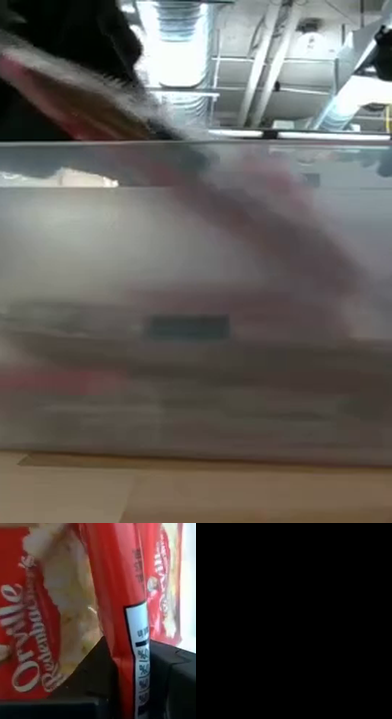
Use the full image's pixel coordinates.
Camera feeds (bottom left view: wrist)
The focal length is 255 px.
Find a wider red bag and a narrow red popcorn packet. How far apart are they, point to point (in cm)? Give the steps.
Wider red bag: pixel (12, 601), depth ≈ 11.8 cm
Narrow red popcorn packet: pixel (109, 554), depth ≈ 6.8 cm
Difference across the image ≈ 4.4 cm
Depth difference = 11.8 - 6.8 = 5.0 cm
Distance = sqrt(difference across the image^2 + depth difference^2) = sqrt(4.4^2 + 5.0^2) = 6.7 cm
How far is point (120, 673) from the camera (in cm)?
7.5
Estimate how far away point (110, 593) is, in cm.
7.0
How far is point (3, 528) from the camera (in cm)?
11.5
